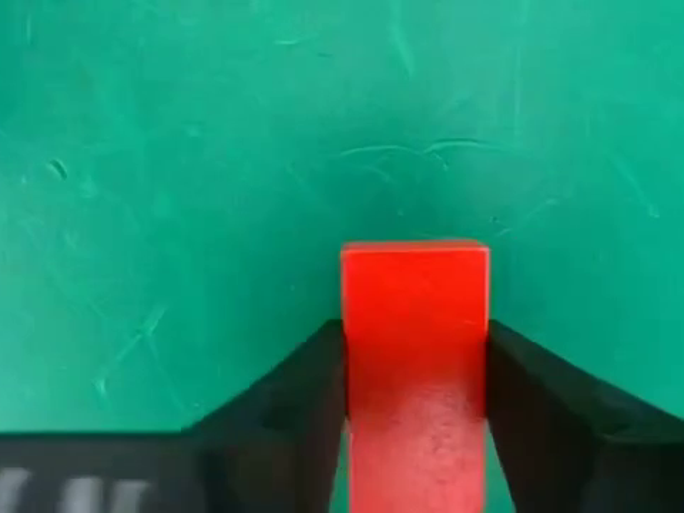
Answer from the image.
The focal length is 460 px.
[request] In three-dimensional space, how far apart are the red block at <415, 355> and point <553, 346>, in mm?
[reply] Around 37mm, point to point.
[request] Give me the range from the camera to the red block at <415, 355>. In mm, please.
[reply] Approximately 92mm.
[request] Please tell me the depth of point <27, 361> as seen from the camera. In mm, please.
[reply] 105mm.
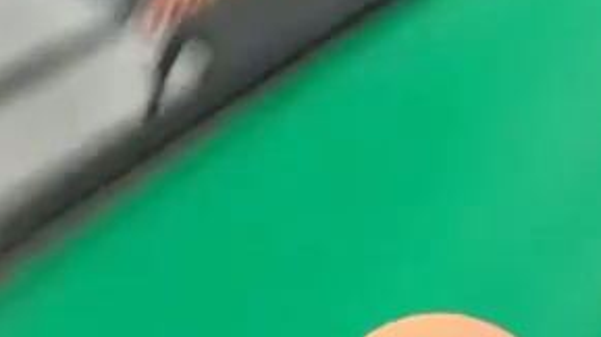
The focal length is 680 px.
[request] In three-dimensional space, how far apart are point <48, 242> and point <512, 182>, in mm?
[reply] Around 246mm, point to point.
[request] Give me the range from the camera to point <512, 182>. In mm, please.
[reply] Approximately 372mm.
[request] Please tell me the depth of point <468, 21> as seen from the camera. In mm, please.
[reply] 469mm.
